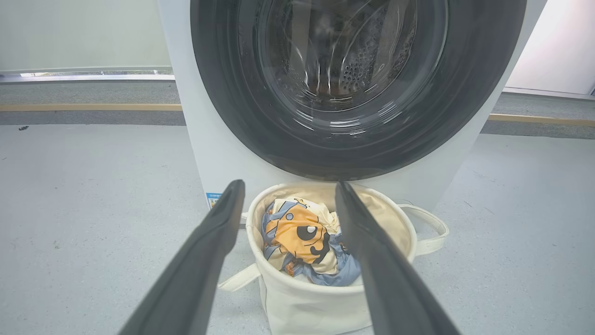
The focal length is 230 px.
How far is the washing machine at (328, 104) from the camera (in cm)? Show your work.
Physical size: about 59.3 cm
Opposite edges: (181, 104), (494, 104)
Apparent size = 494 - 181 = 313 px
Distance = focal length * physical size / apparent size = 230 * 59.3 / 313 = 43.6 cm
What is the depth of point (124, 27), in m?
1.087
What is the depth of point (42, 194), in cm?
74.8
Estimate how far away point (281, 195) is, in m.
0.513
